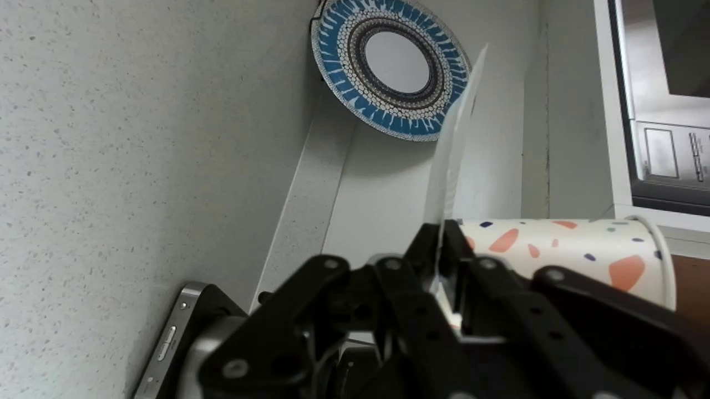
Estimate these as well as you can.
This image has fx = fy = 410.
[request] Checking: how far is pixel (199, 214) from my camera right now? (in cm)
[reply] 54.6 cm.
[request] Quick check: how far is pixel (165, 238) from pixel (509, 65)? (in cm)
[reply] 90.8 cm.
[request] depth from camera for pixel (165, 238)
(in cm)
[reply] 48.1 cm.
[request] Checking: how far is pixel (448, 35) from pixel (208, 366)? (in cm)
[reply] 107.9 cm.
